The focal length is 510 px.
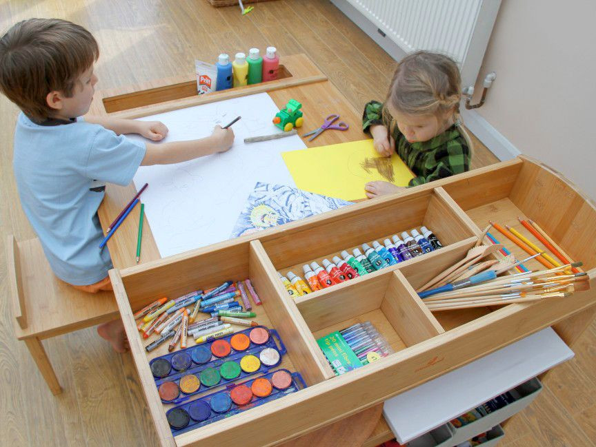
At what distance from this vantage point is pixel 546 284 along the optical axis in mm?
1023

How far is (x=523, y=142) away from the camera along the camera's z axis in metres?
2.54

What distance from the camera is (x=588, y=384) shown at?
1.82 m

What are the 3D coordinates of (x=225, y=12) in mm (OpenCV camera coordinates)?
(-495, -1449, 3533)

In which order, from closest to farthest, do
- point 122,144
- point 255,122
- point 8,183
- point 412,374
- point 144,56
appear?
1. point 412,374
2. point 122,144
3. point 255,122
4. point 8,183
5. point 144,56

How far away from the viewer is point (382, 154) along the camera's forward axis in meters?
1.51

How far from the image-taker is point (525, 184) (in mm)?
1397

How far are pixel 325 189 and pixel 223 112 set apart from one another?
45cm

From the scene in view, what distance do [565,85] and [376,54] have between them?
134 cm

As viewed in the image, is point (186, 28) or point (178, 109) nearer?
point (178, 109)

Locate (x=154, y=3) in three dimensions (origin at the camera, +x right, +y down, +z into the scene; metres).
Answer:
(-1.00, -1.53, 3.57)

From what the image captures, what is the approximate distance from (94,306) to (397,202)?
87 centimetres

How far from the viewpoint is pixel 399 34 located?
3014 millimetres

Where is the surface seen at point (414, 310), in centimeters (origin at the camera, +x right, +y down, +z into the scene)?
(24, 18, 107)

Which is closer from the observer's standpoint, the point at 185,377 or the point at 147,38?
the point at 185,377

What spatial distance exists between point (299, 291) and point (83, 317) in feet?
2.11

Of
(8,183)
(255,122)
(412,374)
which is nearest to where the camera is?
(412,374)

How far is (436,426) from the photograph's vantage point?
40.2 inches

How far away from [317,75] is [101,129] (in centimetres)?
79

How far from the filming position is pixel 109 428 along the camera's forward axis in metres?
1.62

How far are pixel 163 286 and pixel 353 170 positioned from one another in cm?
64

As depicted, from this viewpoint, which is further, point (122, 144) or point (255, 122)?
point (255, 122)

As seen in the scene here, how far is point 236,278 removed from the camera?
47.2 inches
